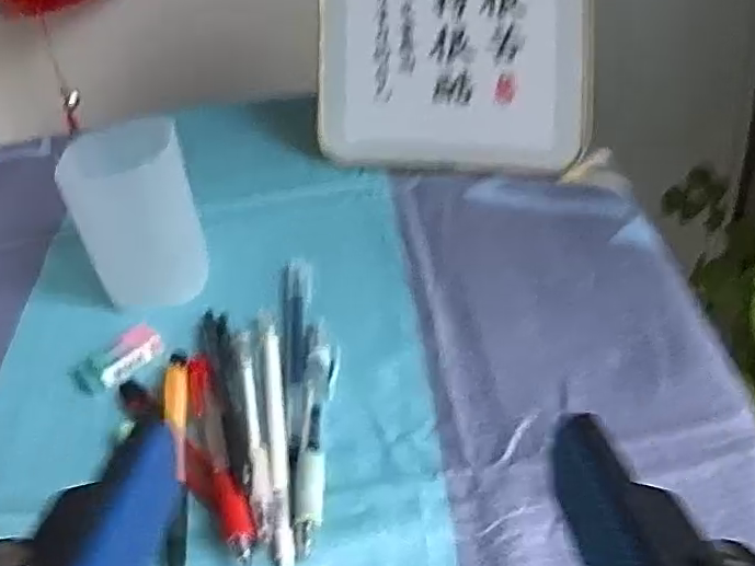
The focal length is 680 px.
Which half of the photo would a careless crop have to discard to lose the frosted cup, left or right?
Left
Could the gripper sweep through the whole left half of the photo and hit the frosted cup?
Yes
